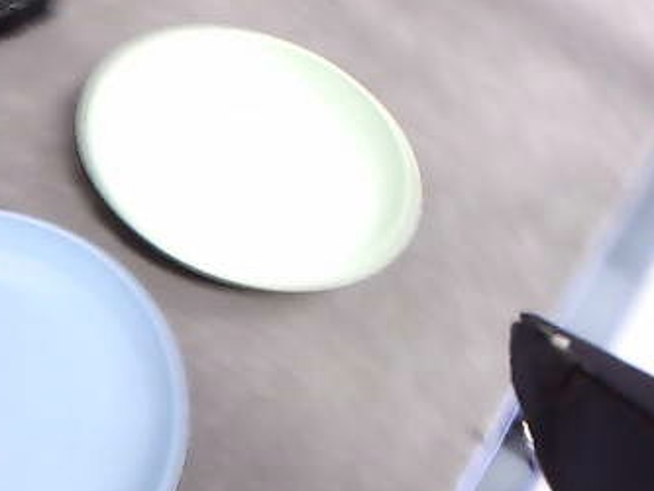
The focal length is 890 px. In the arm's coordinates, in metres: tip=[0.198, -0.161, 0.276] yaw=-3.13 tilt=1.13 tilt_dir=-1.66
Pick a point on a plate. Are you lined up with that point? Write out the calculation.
Plate: at (244, 156)
Spot straight below the gripper: below the picture
Error right in the picture ≈ 0.075 m
Error up in the picture ≈ 0.306 m
Picture right, in the arm's axes = (cos(yaw), sin(yaw)) = (cos(-3.13), sin(-3.13)) = (-1.000, -0.012)
Picture up, in the arm's axes = (-sin(yaw), cos(yaw)) = (0.012, -1.000)
Move = error right × picture right + error up × picture up = 0.075 × (-1.000, -0.012) + 0.306 × (0.012, -1.000) = (-0.071, -0.307) m
Target = tip + move = (0.198, -0.161) + (-0.071, -0.307) = (0.127, -0.468) m
Distance to move = √((-0.071)² + (-0.307)²) = 0.315 m
Lined up (within 0.02 m)? 0.315 ≥ 0.02, so no
